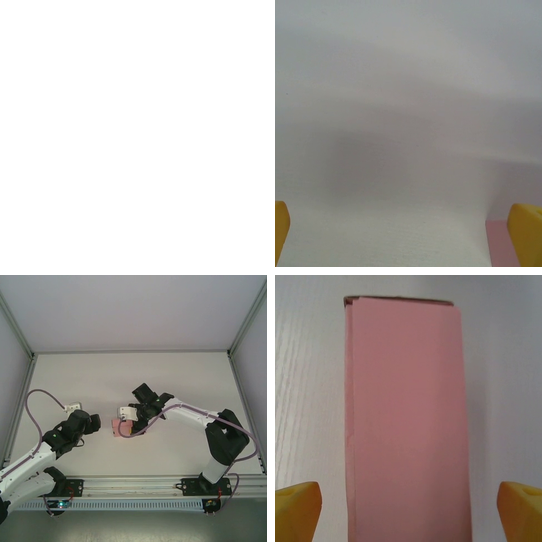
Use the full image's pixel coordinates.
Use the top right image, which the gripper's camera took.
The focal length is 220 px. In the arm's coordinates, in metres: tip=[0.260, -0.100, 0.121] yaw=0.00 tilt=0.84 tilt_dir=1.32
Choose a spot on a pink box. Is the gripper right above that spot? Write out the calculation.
Pink box: pixel (498, 244)
Spot straight below the gripper: (370, 213)
Offset right in the picture ≈ 0.119 m
Offset up in the picture ≈ -0.028 m
Picture right, in the arm's axes = (cos(yaw), sin(yaw)) = (cos(0.00), sin(0.00)) = (1.000, 0.000)
Picture up, in the arm's axes = (-sin(yaw), cos(yaw)) = (0.000, 1.000)
Move = offset right × picture right + offset up × picture up = 0.119 × (1.000, 0.000) + (-0.028) × (0.000, 1.000) = (0.119, -0.028) m
New position = tip + move = (0.260, -0.100) + (0.119, -0.028) = (0.379, -0.128) m
Distance to move = √(0.119² + (-0.028)²) = 0.122 m
Lined up (within 0.02 m)? 0.122 ≥ 0.02, so no
